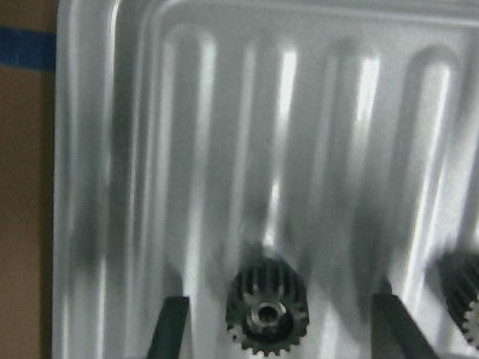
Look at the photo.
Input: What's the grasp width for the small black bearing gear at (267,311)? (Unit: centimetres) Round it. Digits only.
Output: 2
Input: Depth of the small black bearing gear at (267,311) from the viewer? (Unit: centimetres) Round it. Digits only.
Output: 15
